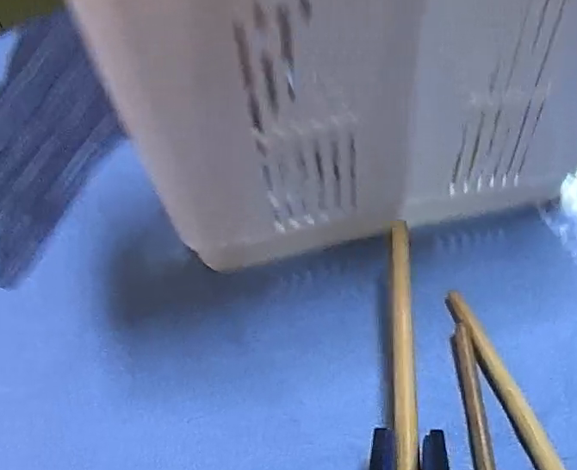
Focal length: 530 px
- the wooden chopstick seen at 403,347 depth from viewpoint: 14.4 centimetres
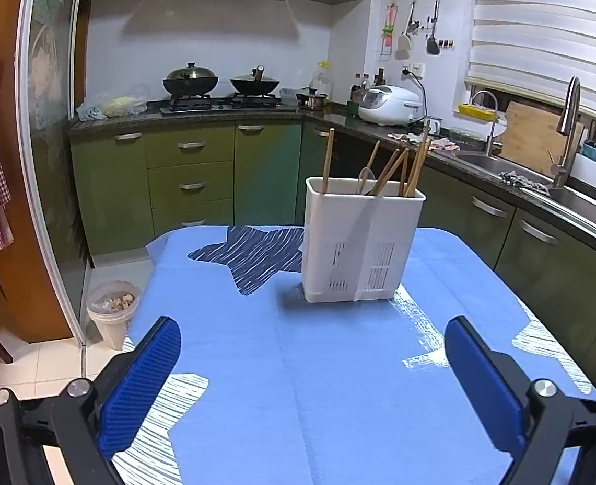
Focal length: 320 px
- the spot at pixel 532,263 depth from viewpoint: 73.4 centimetres
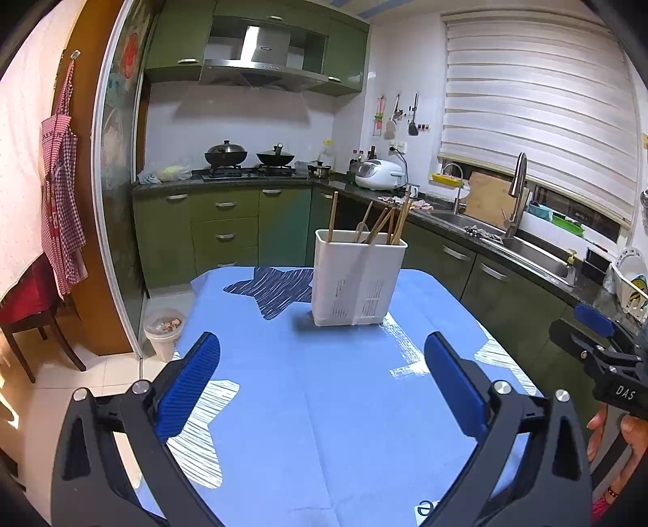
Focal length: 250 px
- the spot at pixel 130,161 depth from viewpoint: 116.9 centimetres
